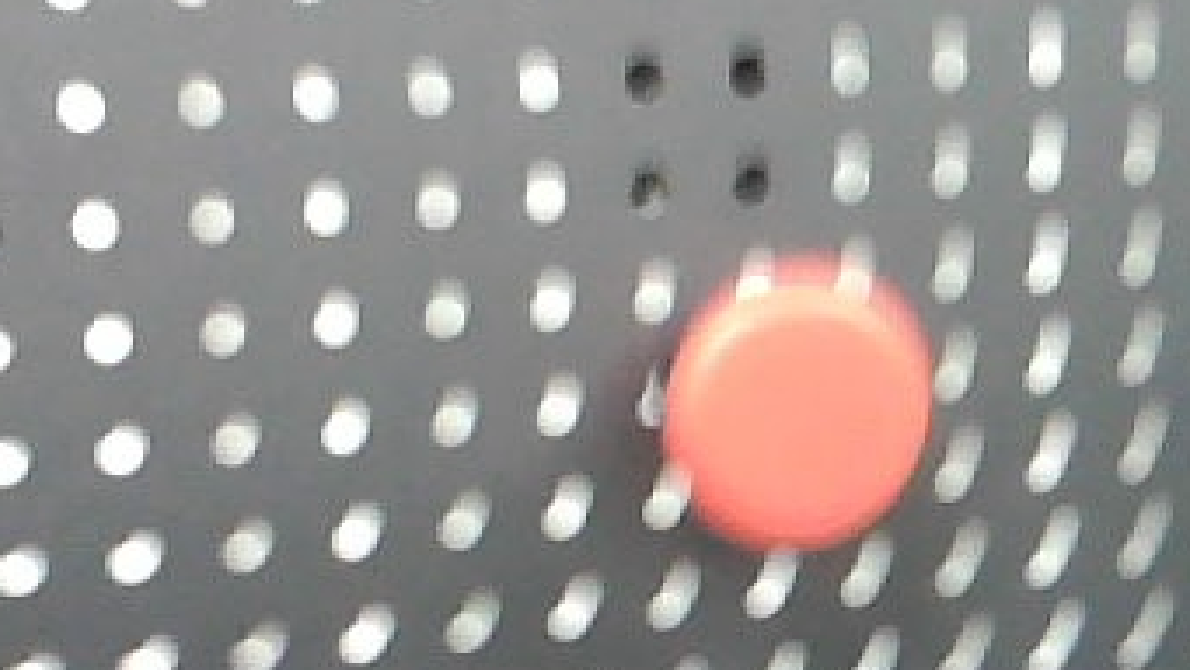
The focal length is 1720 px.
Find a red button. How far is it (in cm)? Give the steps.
Pixel: (800, 371)
Opposite edges: (789, 544), (807, 255)
Apparent span = √((807 − 789)² + (544 − 255)²) = 290 px
True span ≈ 4.3 cm
Depth = focal length × true span ÷ apparent span = 1720 × 4.3 ÷ 290 = 25.5 cm
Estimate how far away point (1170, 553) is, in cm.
27.7
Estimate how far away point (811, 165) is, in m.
0.255
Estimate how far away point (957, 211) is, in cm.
26.0
